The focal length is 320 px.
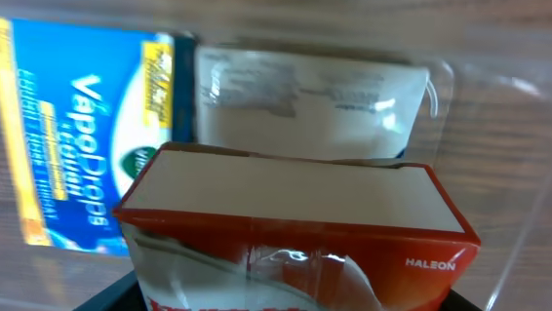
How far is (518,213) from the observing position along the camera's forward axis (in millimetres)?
170

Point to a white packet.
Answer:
[307, 104]

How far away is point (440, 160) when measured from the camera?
0.16 m

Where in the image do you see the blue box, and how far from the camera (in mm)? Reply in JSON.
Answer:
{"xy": [74, 130], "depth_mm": 136}

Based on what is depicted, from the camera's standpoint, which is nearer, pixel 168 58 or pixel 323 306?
pixel 323 306

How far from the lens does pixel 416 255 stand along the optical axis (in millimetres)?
60

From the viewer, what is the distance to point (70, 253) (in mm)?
217

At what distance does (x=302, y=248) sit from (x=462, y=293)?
0.611ft

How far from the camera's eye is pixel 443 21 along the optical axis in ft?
0.46

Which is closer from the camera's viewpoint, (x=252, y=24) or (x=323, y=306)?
(x=323, y=306)

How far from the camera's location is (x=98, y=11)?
0.15 metres

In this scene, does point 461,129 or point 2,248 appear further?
point 2,248

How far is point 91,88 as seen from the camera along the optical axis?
12.8cm

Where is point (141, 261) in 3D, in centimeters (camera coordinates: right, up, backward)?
(-2.7, -2.1, -6.2)

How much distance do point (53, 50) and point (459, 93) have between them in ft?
0.58

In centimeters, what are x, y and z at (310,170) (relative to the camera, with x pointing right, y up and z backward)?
(0.8, -0.3, -7.5)

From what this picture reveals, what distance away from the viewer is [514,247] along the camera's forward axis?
0.18 meters

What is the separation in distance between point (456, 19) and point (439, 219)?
11.6 centimetres

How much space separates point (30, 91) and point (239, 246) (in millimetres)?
127
